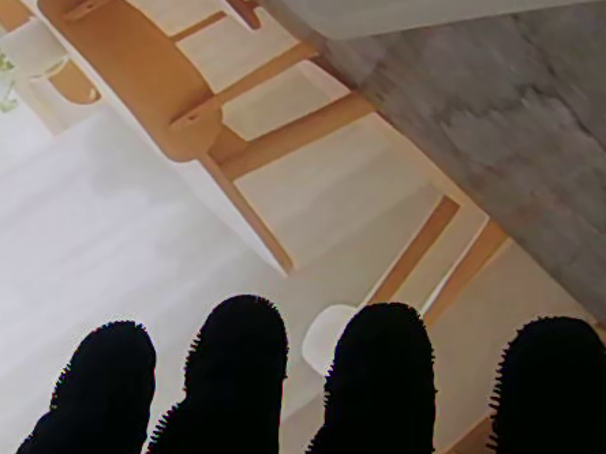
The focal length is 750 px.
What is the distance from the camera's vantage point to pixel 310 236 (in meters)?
0.453

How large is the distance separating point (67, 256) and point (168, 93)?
0.430 feet

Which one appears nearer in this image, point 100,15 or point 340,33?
point 340,33

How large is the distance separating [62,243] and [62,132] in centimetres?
7.8

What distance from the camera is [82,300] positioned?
411 millimetres

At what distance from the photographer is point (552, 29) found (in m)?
0.288

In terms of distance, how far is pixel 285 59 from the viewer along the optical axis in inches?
20.17

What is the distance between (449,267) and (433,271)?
0.010 metres

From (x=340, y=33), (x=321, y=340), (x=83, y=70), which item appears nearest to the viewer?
(x=340, y=33)

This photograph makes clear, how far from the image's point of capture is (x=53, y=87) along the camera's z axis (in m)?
0.474

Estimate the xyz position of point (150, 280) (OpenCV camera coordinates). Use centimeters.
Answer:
(-8.9, 3.1, 42.3)

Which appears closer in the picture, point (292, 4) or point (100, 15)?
point (292, 4)

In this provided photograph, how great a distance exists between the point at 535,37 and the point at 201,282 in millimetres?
218

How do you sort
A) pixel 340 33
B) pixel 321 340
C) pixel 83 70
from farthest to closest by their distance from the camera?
pixel 83 70, pixel 321 340, pixel 340 33

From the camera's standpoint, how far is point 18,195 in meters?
0.435

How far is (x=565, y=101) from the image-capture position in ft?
1.034

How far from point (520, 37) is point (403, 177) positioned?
0.594 ft

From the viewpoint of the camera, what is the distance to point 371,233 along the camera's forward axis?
1.515 feet

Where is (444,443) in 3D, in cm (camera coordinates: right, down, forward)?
(7.2, 11.5, 41.0)

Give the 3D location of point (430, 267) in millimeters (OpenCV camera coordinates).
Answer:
(72, 25, 458)

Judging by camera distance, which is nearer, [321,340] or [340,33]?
[340,33]

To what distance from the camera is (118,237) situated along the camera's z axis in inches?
17.03

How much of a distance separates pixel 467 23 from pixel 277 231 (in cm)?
16.9
